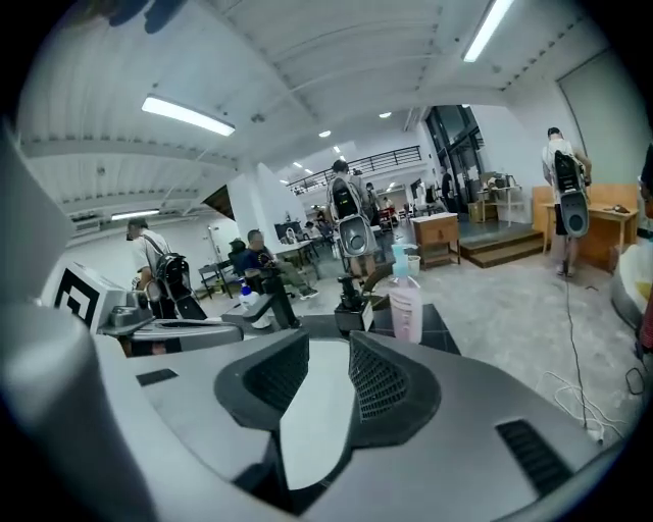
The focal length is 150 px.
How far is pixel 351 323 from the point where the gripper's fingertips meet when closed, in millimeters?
240

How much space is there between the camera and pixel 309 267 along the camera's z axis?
2.916 metres

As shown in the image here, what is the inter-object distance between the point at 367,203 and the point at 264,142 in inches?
94.56

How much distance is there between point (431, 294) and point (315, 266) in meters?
2.028

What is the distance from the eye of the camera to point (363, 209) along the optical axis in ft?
5.613

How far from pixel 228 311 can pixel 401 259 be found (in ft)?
10.190

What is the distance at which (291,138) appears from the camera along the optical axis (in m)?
2.300

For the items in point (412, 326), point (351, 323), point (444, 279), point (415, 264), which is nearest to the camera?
point (412, 326)

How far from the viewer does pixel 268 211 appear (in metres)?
3.002

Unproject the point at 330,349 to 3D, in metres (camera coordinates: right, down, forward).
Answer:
(0.001, 0.210, 0.314)

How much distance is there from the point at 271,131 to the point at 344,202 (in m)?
2.015

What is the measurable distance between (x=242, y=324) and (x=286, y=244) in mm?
2922

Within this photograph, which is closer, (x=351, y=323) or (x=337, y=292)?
(x=351, y=323)

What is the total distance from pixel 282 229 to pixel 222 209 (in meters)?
2.561

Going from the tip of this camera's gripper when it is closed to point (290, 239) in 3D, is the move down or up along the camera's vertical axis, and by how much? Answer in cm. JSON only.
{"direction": "up", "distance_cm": 39.4}

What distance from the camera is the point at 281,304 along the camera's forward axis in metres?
0.395

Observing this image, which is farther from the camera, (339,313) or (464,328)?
(464,328)

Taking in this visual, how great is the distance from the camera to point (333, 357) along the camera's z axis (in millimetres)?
292

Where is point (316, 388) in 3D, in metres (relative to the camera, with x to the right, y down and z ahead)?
(-0.023, 0.243, 0.229)

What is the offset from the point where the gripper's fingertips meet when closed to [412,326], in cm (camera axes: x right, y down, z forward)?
(15.1, 7.0, 12.8)

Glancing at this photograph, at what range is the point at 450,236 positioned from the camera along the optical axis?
6.012ft

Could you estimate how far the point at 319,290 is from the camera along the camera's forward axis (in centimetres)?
248.5

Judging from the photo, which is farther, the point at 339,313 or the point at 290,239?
the point at 290,239

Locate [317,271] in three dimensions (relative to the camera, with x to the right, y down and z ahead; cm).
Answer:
(-22.6, 31.2, 298.6)

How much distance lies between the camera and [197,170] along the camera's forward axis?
239.5 cm

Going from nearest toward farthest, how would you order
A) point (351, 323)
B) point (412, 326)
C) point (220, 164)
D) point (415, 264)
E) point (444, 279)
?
point (412, 326)
point (351, 323)
point (444, 279)
point (415, 264)
point (220, 164)

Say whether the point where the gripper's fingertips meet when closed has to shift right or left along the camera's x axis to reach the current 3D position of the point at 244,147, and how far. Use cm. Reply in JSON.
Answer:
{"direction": "left", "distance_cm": 161.9}
